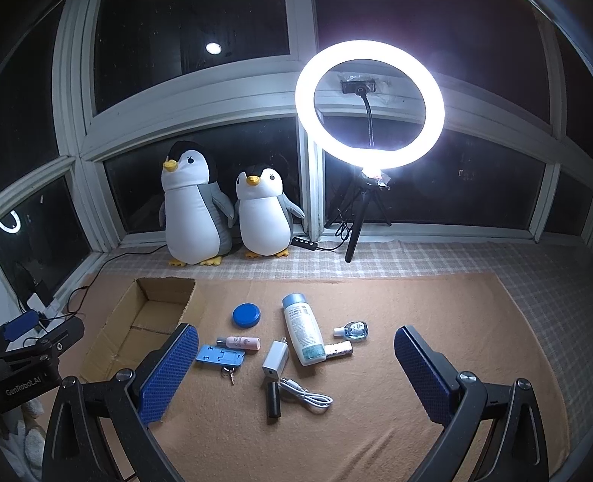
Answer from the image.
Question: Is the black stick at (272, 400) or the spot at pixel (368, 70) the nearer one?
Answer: the black stick at (272, 400)

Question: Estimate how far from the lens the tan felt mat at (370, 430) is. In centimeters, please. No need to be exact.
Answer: 22 centimeters

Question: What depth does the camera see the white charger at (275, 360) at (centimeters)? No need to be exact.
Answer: 29 centimeters

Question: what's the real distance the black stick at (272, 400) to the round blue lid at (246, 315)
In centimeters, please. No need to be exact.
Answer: 17 centimeters

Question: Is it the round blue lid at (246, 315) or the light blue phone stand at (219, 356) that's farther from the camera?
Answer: the round blue lid

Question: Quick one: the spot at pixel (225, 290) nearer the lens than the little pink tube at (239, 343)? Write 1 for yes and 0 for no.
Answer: 0

